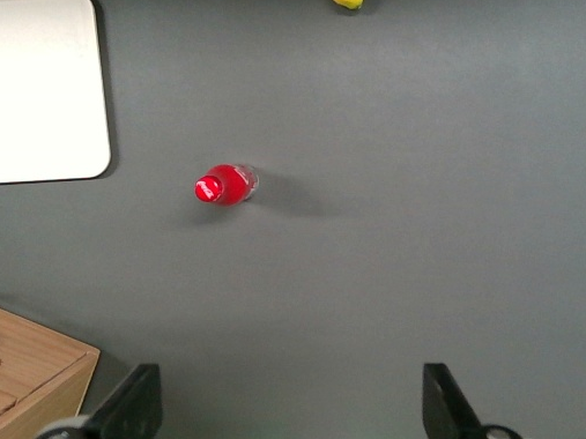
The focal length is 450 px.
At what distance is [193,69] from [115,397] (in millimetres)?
595

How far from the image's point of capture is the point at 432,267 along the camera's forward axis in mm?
662

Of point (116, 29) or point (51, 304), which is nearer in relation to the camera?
point (116, 29)

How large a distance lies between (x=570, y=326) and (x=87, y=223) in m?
0.755

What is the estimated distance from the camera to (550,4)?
0.602 m

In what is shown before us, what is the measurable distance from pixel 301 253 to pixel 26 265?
0.426 meters

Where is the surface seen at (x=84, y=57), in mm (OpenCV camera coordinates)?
(-300, -235, 653)

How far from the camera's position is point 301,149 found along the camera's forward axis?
0.652 m

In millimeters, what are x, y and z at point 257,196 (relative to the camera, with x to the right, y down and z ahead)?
(-52, -33, 665)

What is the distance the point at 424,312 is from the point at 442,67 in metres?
0.363

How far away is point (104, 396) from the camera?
0.725 meters

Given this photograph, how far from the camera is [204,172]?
2.186 feet

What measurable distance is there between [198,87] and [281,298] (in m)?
0.336

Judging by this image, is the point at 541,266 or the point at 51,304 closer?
the point at 541,266

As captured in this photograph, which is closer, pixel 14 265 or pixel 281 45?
pixel 281 45

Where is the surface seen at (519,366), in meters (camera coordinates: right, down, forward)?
(0.353, 0.230, 0.673)

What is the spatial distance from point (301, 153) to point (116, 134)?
274mm

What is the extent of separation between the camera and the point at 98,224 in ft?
2.256

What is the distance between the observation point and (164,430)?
0.725 m

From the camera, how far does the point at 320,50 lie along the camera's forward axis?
0.632 meters

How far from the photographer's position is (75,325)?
0.713 meters
